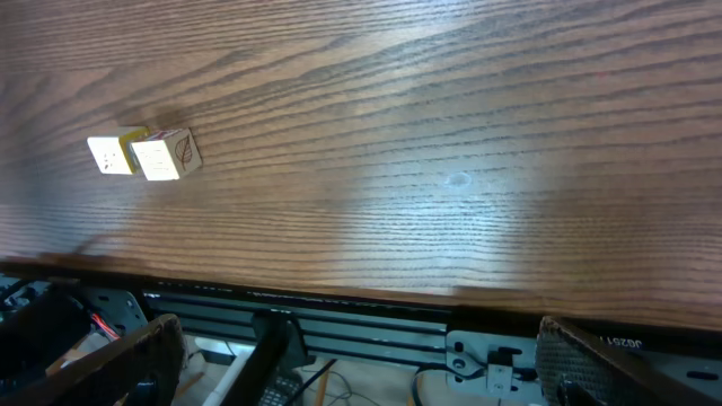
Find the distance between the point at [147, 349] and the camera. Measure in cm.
7.9 cm
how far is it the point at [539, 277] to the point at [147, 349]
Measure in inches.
9.8 in
